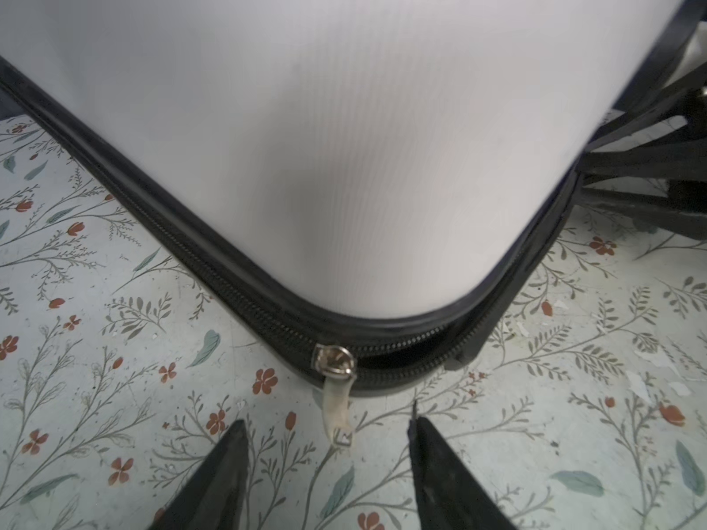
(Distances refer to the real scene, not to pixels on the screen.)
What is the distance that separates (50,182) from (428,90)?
412 millimetres

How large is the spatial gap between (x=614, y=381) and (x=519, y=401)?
6.3cm

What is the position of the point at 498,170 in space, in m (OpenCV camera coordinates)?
(0.026, -0.016, 0.056)

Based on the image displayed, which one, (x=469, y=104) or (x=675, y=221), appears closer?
(x=469, y=104)

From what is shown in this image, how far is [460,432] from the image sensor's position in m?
0.183

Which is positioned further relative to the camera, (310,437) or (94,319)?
(94,319)

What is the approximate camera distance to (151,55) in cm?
6.2

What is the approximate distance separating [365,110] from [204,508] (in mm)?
80

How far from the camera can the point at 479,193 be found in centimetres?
5.7

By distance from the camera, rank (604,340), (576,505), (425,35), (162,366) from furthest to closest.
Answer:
(604,340)
(162,366)
(576,505)
(425,35)

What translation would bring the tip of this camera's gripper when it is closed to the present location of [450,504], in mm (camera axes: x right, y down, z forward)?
(30, -2, -27)

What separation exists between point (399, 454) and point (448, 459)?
115 millimetres

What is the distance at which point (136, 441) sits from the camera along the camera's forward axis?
0.172 metres

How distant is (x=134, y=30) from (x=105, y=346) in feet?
0.718

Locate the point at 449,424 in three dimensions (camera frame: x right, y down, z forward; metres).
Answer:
(0.057, 0.090, 0.185)

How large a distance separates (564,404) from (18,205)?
1.603ft

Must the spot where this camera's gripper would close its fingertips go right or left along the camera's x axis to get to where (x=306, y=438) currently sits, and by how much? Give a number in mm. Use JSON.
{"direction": "left", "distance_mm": 20}

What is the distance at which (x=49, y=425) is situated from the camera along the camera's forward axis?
17.4 centimetres

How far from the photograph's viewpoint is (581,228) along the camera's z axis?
26.6 centimetres

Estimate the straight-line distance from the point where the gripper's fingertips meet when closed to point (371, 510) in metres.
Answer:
0.102

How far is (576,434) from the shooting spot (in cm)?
18.5

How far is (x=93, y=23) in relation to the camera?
2.73 inches

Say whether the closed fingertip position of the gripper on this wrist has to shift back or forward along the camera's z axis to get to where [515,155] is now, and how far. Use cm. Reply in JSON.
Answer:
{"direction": "back", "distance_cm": 3.8}

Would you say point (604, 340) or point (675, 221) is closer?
point (675, 221)

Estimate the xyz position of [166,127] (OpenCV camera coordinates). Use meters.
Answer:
(-0.048, -0.033, 0.072)

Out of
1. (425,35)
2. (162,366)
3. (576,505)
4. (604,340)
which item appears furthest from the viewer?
(604,340)

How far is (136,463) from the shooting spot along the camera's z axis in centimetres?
16.6
